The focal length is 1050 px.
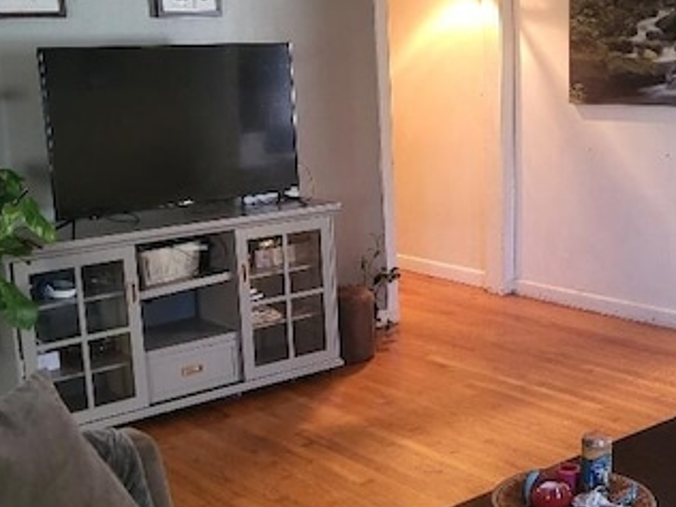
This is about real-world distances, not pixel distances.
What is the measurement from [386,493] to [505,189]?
271 centimetres

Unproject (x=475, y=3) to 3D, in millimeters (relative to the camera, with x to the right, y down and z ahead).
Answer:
(748, -1353, 5650)

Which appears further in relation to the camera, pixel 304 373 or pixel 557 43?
pixel 557 43

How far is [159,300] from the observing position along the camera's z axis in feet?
14.5

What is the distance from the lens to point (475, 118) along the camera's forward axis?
229 inches

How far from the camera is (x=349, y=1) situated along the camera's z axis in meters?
4.91

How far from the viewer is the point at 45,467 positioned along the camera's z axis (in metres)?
1.73

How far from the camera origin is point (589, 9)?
5.07 metres

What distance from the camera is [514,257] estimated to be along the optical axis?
228 inches

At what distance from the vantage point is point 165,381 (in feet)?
13.4

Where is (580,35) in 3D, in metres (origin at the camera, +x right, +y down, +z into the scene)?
(1.21, -1.08, 5.14)

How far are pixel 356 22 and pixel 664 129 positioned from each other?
154 centimetres

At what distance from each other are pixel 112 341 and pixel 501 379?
158 centimetres

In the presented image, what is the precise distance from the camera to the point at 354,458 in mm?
3620

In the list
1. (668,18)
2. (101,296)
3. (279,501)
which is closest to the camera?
(279,501)

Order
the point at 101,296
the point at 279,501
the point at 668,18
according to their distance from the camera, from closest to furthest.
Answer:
the point at 279,501, the point at 101,296, the point at 668,18

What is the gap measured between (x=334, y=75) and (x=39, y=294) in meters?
1.80

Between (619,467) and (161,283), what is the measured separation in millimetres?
2206

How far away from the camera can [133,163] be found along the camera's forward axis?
4033 mm

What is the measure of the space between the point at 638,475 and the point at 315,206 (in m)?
2.38

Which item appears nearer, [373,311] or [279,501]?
[279,501]

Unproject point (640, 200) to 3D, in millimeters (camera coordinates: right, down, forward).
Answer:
(1485, -263, 5047)

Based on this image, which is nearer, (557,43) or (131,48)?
(131,48)
